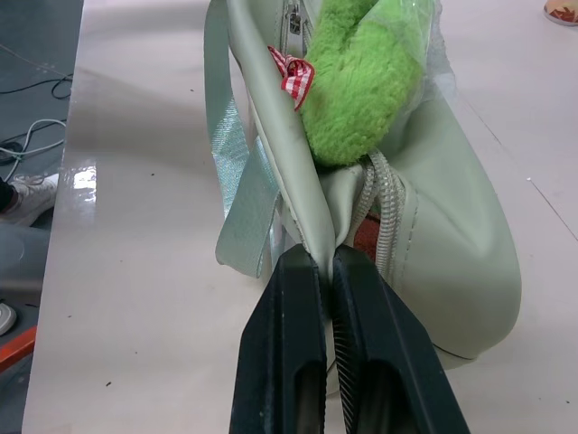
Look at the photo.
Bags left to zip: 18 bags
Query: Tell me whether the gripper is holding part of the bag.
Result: Yes, the gripper's jaws are pinching the edge of the bag.
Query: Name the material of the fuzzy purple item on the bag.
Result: It's green, not purple, and looks like plush.
Query: How far away does the small red checked tag @ (293, 73) sit from the point where this was shot in centimeters?
Result: roughly 10.0cm
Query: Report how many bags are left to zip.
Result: There are 18 bags left to zip.
Query: Camera distance of the green plush keychain @ (349, 86) in centimeters?
Result: roughly 9.6cm
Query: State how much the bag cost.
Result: I can't tell the bag's price from the photo.
Query: whether the spot at (247, 229) is farther from the viewer than the spot at (219, 281)
Result: nope
Query: Find the depth of the spot at (169, 344). I need it in centimeters.
Result: roughly 21.2cm
